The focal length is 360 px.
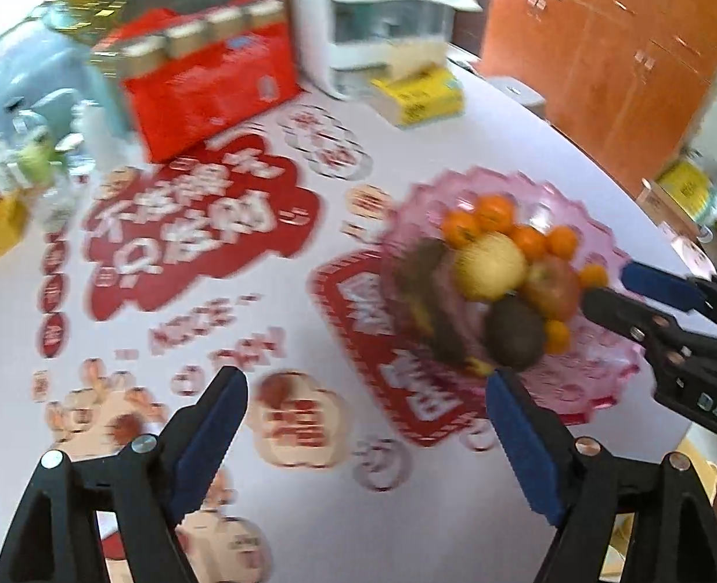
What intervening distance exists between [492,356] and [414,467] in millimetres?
116

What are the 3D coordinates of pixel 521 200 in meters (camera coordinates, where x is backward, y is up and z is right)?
(-0.366, 0.101, 0.184)

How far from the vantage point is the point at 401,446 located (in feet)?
0.922

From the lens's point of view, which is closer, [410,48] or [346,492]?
[346,492]

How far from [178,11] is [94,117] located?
0.246m

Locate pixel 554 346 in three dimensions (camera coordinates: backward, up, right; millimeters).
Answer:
(-288, -52, 178)

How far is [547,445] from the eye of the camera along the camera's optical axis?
7.5cm

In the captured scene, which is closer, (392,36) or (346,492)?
(346,492)

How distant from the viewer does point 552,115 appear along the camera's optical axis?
5.451 ft

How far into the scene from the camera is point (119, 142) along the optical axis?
48.0 cm

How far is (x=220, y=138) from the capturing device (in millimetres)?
503

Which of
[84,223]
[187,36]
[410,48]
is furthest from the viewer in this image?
[410,48]

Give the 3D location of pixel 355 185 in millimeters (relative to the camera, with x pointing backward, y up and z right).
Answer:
(-443, 136, -5)

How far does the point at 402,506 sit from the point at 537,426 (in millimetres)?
221

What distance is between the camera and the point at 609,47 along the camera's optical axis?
109.4cm

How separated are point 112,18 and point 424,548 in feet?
2.750

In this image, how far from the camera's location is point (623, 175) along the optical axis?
4.660 ft

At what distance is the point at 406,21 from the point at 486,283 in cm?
48.2

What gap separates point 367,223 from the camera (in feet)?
1.341

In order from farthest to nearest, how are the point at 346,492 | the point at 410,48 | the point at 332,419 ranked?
the point at 410,48 → the point at 332,419 → the point at 346,492

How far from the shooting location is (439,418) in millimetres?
293

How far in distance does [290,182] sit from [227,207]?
0.290 feet
